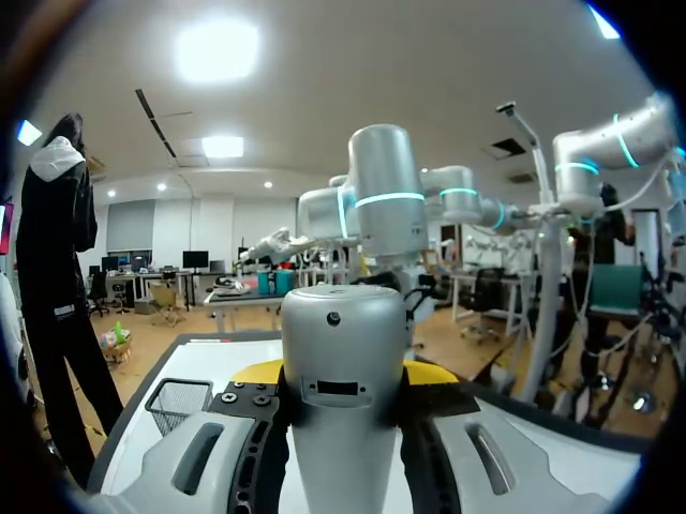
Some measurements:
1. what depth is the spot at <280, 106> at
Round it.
Estimated at 1.95 m.
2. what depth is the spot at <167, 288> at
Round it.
Estimated at 2.63 m.
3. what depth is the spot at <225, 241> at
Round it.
Estimated at 4.33 m.
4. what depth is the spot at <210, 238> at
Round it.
Estimated at 4.19 m.
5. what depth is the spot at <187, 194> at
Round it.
Estimated at 3.94 m.
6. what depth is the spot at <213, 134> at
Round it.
Estimated at 2.24 m.
